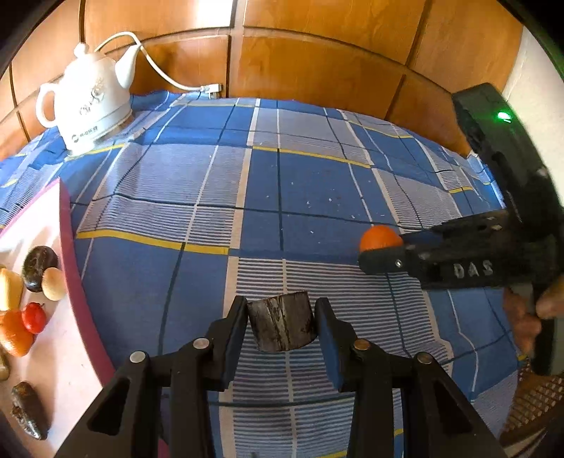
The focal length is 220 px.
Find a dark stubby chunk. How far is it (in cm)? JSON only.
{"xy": [281, 323], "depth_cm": 10.0}
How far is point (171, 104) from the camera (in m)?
0.323
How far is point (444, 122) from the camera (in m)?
0.407
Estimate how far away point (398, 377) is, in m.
0.060
